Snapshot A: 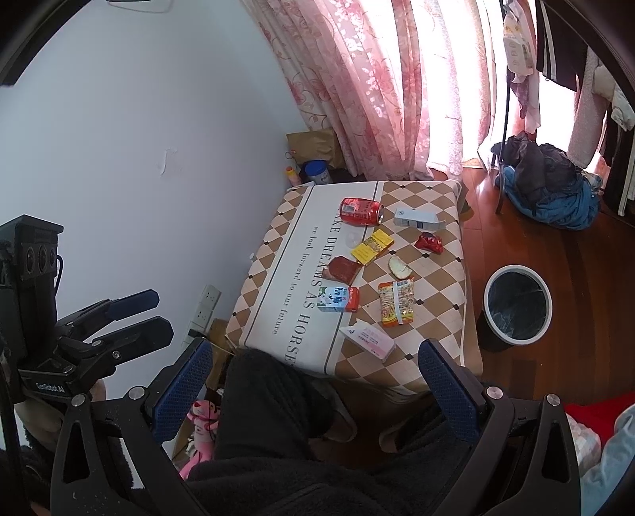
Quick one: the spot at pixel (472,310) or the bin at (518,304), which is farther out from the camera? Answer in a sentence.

Looking at the bin at (518,304) and the spot at pixel (472,310), the one further back is the bin at (518,304).

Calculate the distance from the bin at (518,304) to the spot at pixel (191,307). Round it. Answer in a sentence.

The 3D distance between the bin at (518,304) and the spot at pixel (191,307) comes to 47 inches.

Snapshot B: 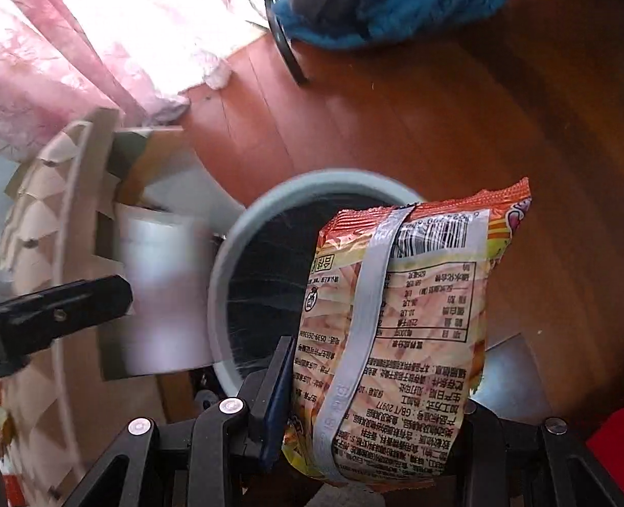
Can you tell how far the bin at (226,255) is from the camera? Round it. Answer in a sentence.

Along the camera's viewing axis, the bin at (226,255) is 12 inches out.

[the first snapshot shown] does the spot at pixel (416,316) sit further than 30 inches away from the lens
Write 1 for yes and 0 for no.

0

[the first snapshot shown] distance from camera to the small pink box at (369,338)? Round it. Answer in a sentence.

The camera depth at the small pink box at (369,338) is 18 inches.

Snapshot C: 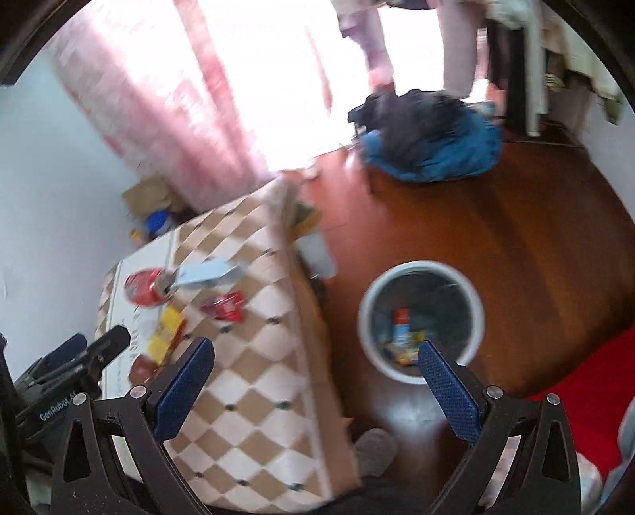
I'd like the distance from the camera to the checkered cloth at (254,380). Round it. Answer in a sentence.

The checkered cloth at (254,380) lies at roughly 12 inches from the camera.

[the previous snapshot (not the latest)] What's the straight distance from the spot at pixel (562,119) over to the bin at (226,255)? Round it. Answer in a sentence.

The spot at pixel (562,119) and the bin at (226,255) sit about 26 inches from each other.

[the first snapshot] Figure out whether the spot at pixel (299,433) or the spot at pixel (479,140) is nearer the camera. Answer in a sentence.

Of the spot at pixel (479,140) and the spot at pixel (299,433), the camera is closer to the spot at pixel (299,433).

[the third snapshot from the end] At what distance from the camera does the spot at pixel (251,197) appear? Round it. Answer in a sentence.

The estimated depth of the spot at pixel (251,197) from the camera is 44 inches.

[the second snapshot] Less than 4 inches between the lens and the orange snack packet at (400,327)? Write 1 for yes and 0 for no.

1

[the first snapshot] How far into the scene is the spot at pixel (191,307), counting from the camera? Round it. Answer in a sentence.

Looking through the camera, the spot at pixel (191,307) is about 34 inches away.

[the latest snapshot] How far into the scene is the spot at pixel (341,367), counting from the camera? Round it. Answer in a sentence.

Relative to the camera, the spot at pixel (341,367) sits at a depth of 27 inches.

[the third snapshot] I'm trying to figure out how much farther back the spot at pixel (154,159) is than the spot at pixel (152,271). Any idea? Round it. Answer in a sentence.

From the camera, the spot at pixel (154,159) is more distant than the spot at pixel (152,271) by 12 inches.

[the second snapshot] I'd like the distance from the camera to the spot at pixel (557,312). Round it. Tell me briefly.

The spot at pixel (557,312) sits 15 inches from the camera.

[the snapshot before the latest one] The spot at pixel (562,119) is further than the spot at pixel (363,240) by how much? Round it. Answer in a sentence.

The front-to-back separation from the spot at pixel (363,240) back to the spot at pixel (562,119) is 14 inches.

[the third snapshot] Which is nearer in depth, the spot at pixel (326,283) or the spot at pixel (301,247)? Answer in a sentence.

Of the spot at pixel (326,283) and the spot at pixel (301,247), the one in front from the camera's view is the spot at pixel (301,247).

